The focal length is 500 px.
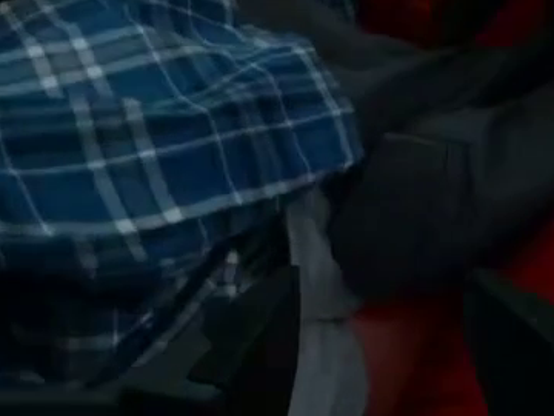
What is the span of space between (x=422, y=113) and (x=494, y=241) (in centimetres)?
7.8

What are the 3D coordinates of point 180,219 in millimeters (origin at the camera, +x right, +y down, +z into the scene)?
(-34, 4, 189)

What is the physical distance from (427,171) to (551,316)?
172mm

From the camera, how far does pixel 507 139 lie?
236mm

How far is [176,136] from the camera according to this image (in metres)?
0.191

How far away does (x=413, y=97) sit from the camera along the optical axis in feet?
0.859

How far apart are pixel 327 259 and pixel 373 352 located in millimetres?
90

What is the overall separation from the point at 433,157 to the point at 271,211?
0.281 feet

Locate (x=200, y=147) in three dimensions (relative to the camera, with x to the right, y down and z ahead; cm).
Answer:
(-2.8, -2.3, 19.4)

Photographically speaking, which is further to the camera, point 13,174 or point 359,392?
point 359,392

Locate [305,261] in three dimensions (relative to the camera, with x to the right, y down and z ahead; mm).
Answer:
(16, 28, 268)

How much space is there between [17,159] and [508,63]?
0.735 ft

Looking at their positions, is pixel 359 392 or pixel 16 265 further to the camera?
pixel 359 392

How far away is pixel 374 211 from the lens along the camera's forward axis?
0.847 feet

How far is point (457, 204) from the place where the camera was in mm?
239

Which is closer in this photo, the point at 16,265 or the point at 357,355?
the point at 16,265

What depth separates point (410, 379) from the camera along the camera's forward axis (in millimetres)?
318

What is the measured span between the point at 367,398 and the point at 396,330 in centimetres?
5.6

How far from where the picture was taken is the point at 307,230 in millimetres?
269

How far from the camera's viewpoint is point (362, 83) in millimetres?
261

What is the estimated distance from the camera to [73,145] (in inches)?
7.36
